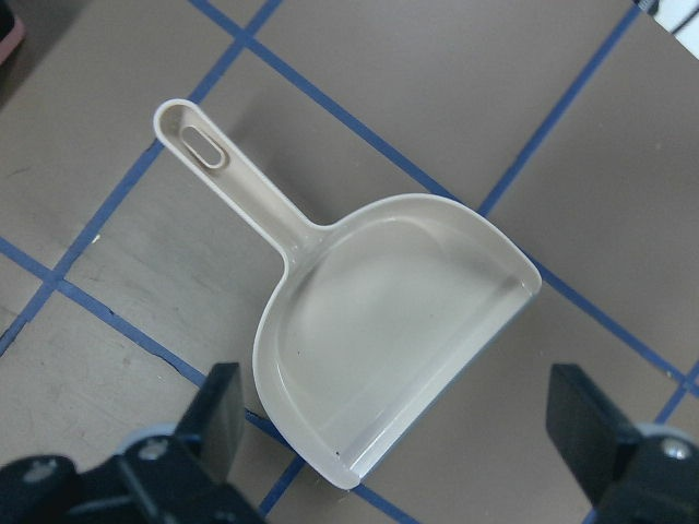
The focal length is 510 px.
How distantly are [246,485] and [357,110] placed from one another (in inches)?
12.37

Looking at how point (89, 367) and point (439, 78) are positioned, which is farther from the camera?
point (439, 78)

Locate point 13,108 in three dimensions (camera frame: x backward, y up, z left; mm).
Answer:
(-384, 117, 261)

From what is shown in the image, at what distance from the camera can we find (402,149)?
42.2 centimetres

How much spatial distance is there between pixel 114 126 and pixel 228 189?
0.10m

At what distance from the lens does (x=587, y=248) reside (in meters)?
0.44

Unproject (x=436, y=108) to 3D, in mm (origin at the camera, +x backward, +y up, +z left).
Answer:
(-426, 128, -69)

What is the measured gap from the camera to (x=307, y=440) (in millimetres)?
385

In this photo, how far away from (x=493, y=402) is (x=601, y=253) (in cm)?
16.0

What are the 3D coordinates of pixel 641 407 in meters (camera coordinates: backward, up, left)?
(-0.437, -0.128, -0.249)

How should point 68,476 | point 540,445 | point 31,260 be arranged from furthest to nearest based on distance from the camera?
1. point 540,445
2. point 31,260
3. point 68,476

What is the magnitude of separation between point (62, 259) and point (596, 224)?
17.24 inches

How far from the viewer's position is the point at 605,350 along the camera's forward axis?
1.428 feet

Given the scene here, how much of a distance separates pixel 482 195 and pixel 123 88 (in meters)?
0.30

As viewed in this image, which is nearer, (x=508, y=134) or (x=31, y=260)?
(x=31, y=260)

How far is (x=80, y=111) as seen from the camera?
390 millimetres

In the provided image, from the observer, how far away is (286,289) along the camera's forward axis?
0.40 metres

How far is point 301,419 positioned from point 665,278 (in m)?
0.34

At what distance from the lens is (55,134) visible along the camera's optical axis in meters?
0.39

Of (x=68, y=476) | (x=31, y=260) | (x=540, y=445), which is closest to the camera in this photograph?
(x=68, y=476)

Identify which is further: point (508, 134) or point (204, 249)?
point (508, 134)

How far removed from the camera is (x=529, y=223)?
0.43 metres

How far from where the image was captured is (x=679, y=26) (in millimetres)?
455
